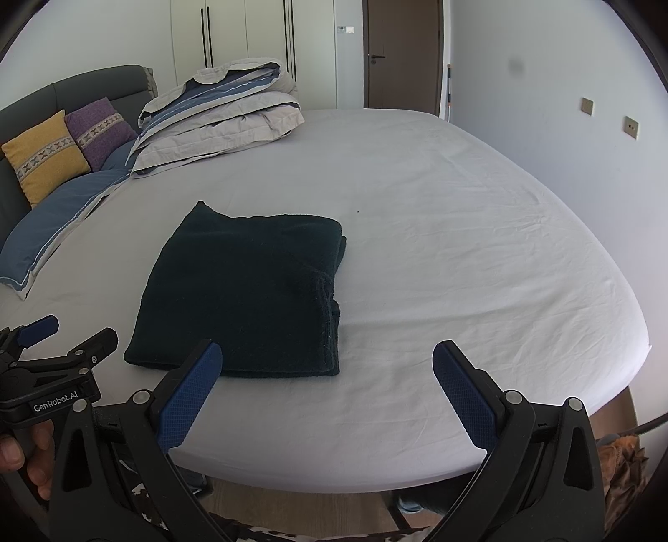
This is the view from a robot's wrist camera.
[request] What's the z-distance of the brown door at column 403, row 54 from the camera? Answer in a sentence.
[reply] The brown door at column 403, row 54 lies at roughly 76.8 in from the camera.
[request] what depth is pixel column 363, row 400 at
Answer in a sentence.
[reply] Measured from the camera, pixel column 363, row 400 is 8.0 in away.
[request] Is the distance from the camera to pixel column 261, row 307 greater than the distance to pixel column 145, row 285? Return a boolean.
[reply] False
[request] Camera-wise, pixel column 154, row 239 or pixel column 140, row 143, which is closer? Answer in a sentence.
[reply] Of pixel column 140, row 143 and pixel column 154, row 239, the one nearer the lens is pixel column 154, row 239.
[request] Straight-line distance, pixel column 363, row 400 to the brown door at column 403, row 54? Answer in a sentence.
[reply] Pixel column 363, row 400 and the brown door at column 403, row 54 sit about 120.3 in from each other.
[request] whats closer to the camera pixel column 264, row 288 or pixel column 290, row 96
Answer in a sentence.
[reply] Checking pixel column 264, row 288 against pixel column 290, row 96, the one with less depth is pixel column 264, row 288.
